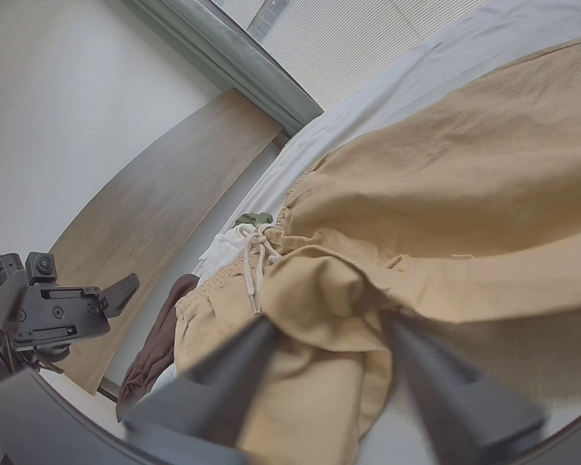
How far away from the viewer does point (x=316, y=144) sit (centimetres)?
54.5 cm
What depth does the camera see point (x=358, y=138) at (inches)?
10.2 in
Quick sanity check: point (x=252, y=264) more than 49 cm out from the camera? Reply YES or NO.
NO
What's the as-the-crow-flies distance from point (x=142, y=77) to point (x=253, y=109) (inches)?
26.0 in
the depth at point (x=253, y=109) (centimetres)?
116.9 cm
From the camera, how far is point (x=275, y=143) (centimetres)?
122.3 cm
